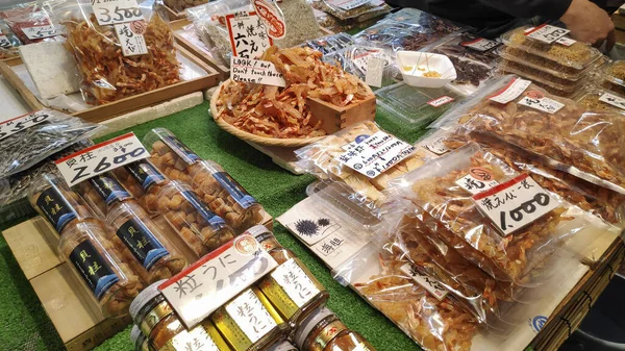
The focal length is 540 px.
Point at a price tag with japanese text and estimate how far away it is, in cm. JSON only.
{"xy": [217, 278], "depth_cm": 60.1}
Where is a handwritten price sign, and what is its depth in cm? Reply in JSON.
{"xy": [101, 158], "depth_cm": 80.4}
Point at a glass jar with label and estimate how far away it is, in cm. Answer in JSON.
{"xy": [289, 280], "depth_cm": 61.1}
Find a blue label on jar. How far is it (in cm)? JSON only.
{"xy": [93, 269], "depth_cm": 66.3}
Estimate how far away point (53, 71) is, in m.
1.142
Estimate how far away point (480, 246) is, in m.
0.672
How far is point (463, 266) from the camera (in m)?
0.716
